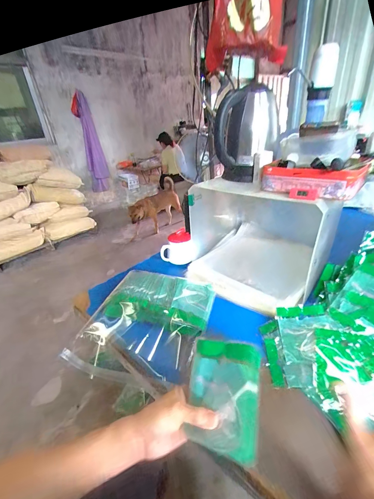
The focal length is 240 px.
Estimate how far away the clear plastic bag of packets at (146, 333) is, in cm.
58.5
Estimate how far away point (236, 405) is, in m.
0.330
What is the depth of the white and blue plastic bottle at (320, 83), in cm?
67.5
